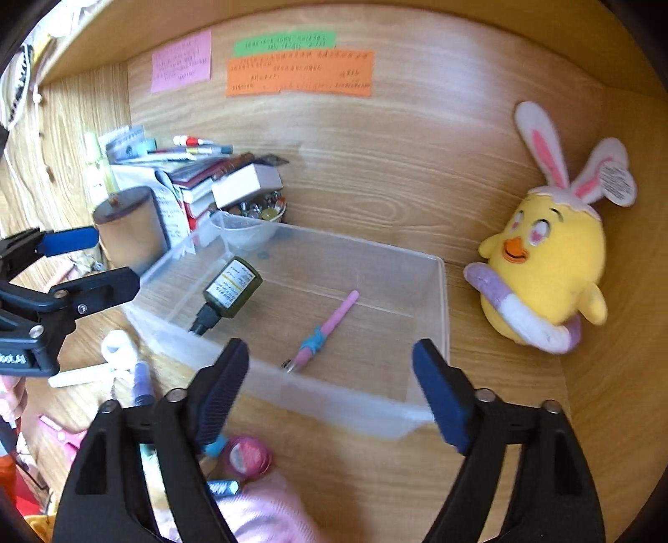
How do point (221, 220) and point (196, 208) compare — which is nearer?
point (221, 220)

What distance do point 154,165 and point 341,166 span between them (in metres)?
0.244

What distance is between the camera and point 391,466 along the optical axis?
0.512 feet

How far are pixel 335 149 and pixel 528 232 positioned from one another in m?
0.252

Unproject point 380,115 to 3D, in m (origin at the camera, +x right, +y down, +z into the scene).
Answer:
(0.063, -0.197, 0.263)

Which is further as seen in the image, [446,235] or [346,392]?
[446,235]

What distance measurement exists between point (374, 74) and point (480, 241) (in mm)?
265

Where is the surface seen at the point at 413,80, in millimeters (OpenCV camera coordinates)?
(98, -229, 223)

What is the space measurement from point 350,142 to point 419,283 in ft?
0.641

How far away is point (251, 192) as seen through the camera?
297 mm

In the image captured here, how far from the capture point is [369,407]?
0.442 ft

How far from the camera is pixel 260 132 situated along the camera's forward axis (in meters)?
0.317

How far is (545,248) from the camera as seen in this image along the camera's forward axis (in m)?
0.175

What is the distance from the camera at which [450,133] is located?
0.821 feet

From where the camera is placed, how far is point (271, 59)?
0.241 meters

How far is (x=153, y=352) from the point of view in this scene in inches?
8.53

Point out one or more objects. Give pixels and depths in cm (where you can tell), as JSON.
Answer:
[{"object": "pink tape roll", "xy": [246, 457], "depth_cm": 14.7}, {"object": "desk", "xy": [390, 480], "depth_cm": 14.7}, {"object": "pink pen", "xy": [322, 334], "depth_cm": 24.3}, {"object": "yellow chick plush", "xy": [551, 267]}]

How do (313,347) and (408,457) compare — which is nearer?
(408,457)
